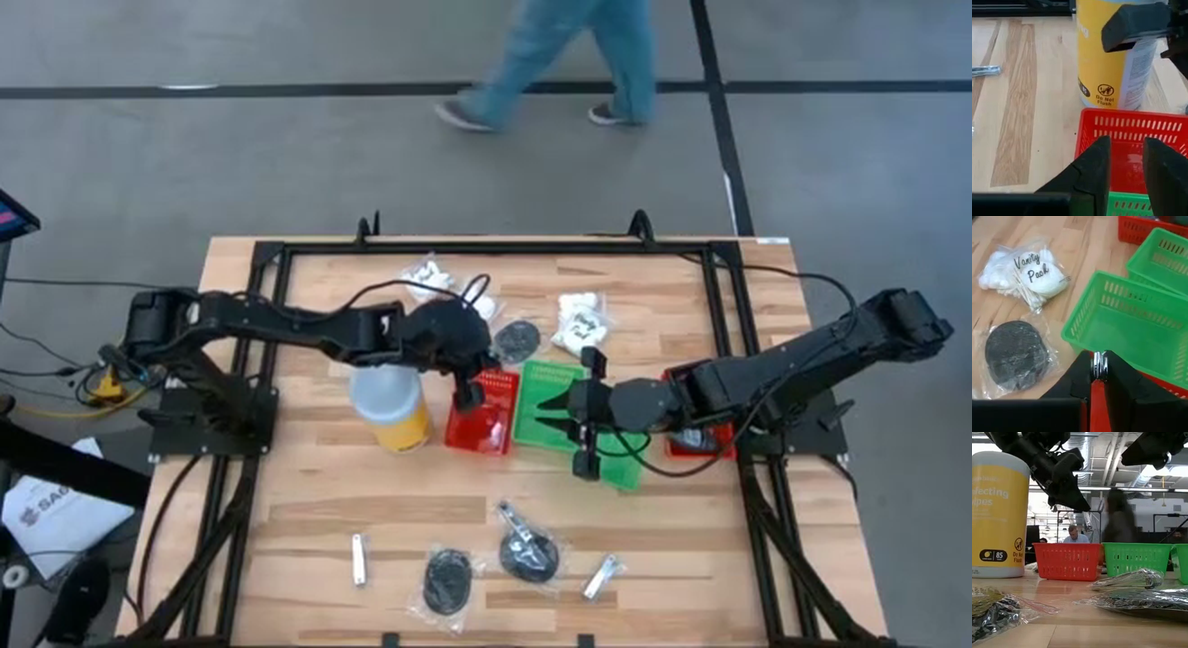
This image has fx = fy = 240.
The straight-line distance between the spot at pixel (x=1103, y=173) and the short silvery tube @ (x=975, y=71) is 16.3 inches.
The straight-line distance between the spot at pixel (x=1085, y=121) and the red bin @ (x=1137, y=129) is 2.9 inches.
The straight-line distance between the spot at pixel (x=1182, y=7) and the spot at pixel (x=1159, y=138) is 7.8 inches.
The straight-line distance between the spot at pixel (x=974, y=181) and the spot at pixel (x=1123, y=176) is 7.4 inches.
